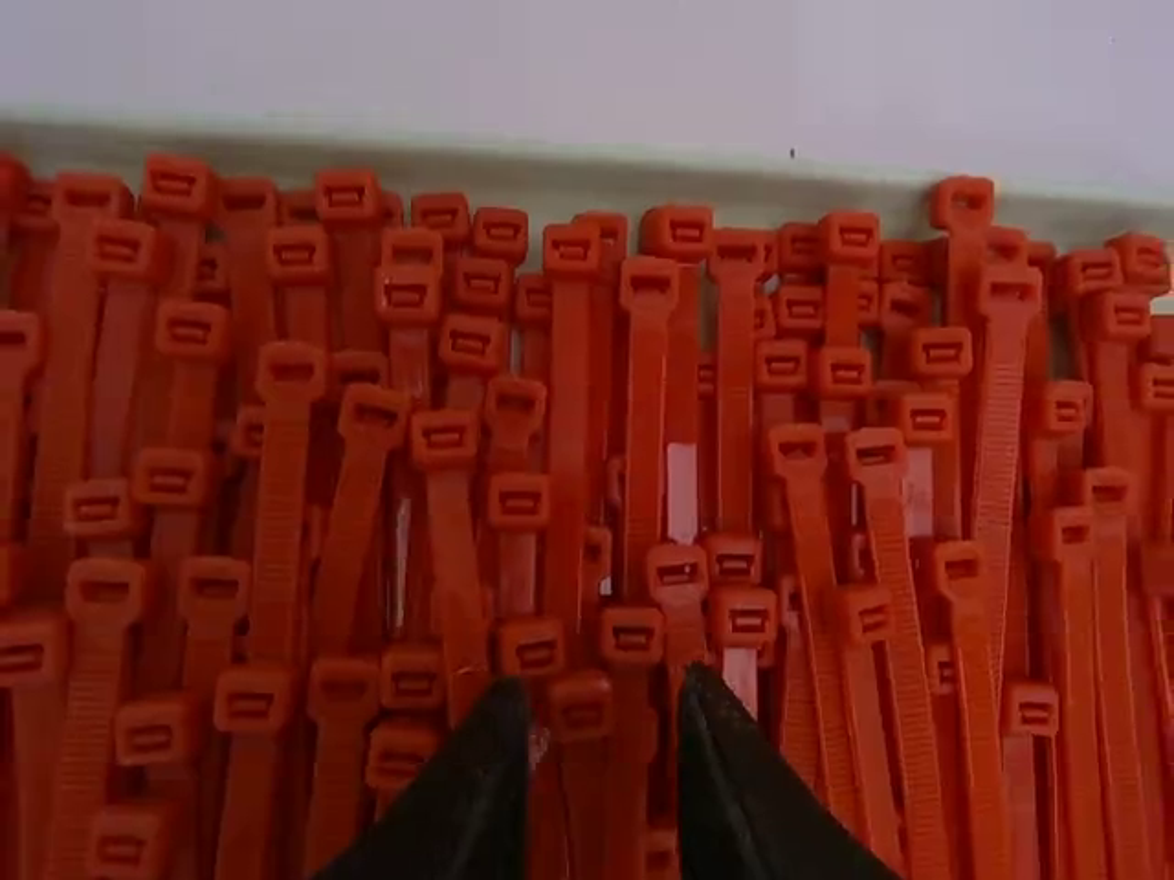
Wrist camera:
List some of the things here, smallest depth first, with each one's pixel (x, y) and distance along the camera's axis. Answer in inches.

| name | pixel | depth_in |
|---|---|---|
| red cable tie | [105, 600] | 3.7 |
| red cable tie | [371, 418] | 4.1 |
| red cable tie | [443, 442] | 4.1 |
| red cable tie | [298, 257] | 4.2 |
| red cable tie | [472, 349] | 4.3 |
| red cable tie | [349, 202] | 4.3 |
| red cable tie | [248, 206] | 4.4 |
| red cable tie | [960, 574] | 4.4 |
| red cable tie | [875, 457] | 4.5 |
| red cable tie | [650, 286] | 4.5 |
| red cable tie | [795, 453] | 4.5 |
| red cable tie | [683, 235] | 4.5 |
| red cable tie | [571, 253] | 4.5 |
| red cable tie | [1064, 538] | 4.6 |
| red cable tie | [1009, 297] | 4.6 |
| red cable tie | [736, 261] | 4.7 |
| red cable tie | [1108, 492] | 4.7 |
| red cable tie | [960, 206] | 4.9 |

